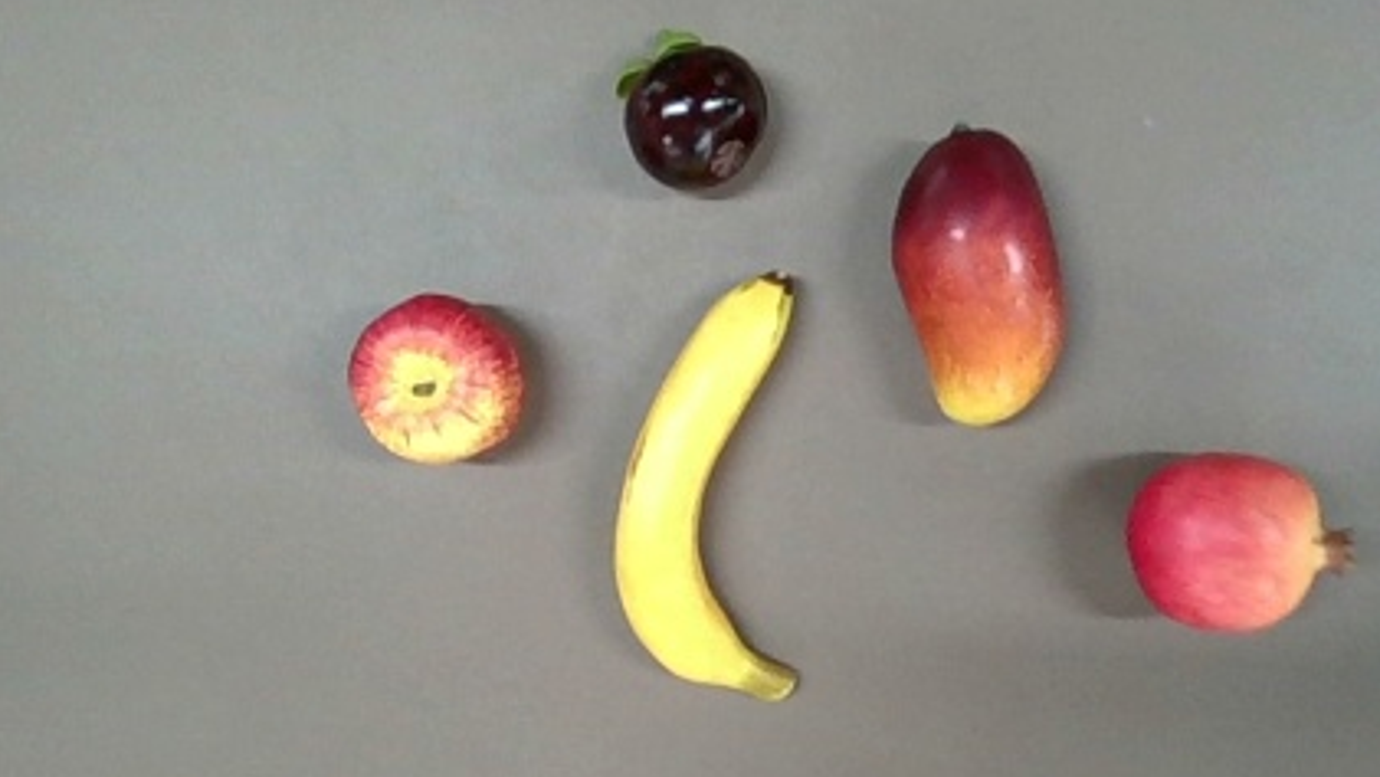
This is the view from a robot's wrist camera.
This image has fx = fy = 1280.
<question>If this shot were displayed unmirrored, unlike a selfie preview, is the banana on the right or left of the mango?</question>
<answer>left</answer>
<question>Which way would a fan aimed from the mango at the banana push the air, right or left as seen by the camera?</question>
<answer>left</answer>
